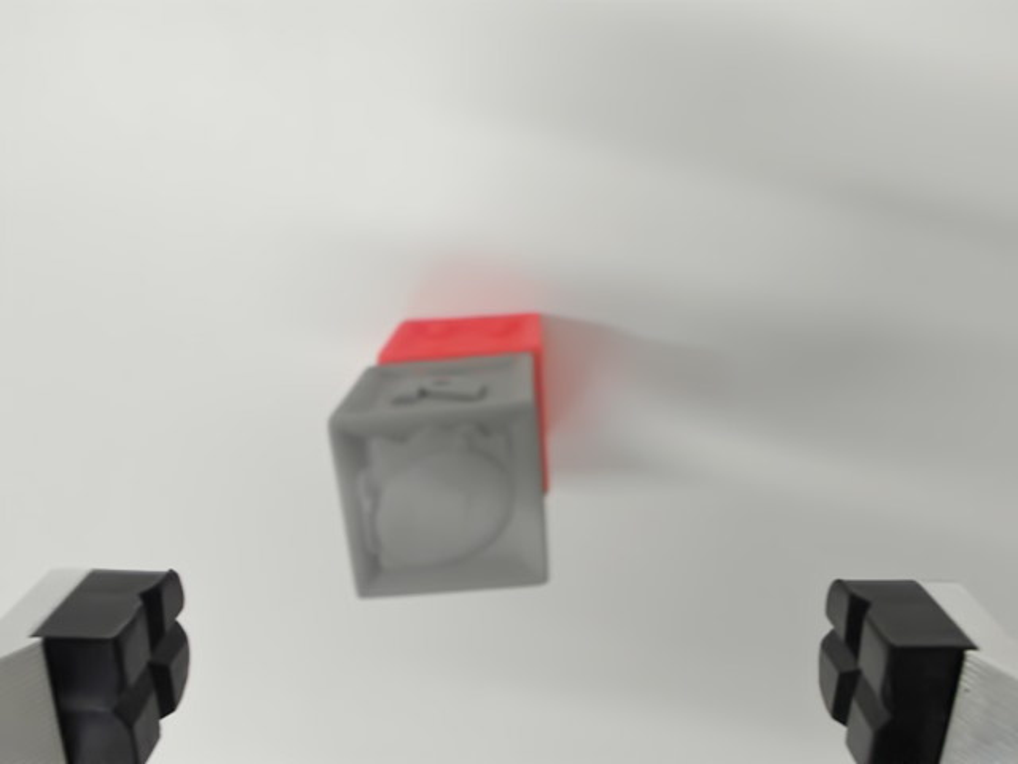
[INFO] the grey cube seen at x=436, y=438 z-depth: 21.2 cm
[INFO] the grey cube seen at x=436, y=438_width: 5.4 cm
